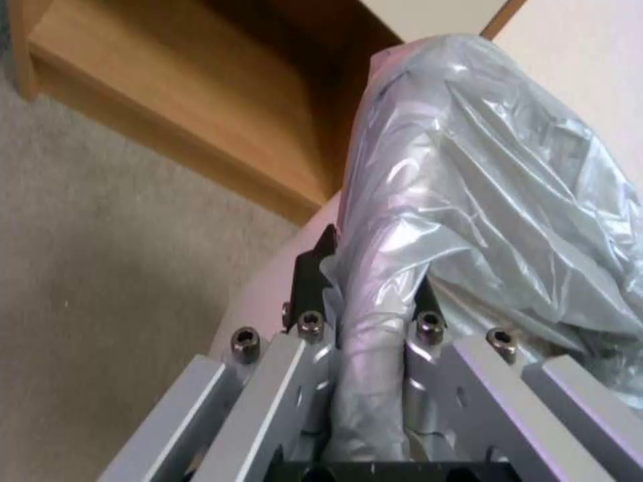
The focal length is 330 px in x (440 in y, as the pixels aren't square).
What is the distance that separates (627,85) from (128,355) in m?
1.004

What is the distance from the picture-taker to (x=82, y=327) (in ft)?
1.057

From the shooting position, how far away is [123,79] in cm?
36.6

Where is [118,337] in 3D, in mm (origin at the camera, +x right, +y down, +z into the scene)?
(-212, 75, 336)

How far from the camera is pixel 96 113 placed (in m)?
0.389

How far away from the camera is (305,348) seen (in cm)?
8.7

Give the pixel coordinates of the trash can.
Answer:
(268,294)

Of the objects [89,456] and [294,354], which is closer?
[294,354]

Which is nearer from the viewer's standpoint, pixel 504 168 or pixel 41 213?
pixel 504 168

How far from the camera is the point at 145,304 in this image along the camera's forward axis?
0.362 meters

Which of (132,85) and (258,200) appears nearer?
(132,85)

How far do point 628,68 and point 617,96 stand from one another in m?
0.054

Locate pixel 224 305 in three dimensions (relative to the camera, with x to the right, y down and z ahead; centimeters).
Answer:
(-12.5, 6.2, 41.5)

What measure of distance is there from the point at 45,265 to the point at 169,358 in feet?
0.455

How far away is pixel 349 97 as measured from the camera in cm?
53.5

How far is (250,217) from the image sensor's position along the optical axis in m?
0.482

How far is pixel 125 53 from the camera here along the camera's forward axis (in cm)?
37.9

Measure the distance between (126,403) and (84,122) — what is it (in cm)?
25.5
